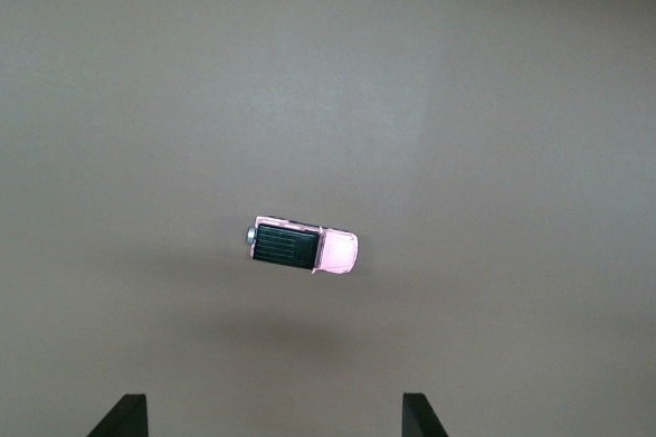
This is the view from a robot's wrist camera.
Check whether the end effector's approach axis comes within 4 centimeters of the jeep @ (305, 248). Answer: Yes.
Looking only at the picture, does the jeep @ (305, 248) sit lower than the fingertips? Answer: No.
